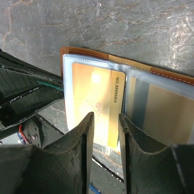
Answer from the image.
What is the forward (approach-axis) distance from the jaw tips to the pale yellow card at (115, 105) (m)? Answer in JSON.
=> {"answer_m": 0.008}
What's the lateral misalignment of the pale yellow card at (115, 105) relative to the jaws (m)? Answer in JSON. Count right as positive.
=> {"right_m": 0.009}
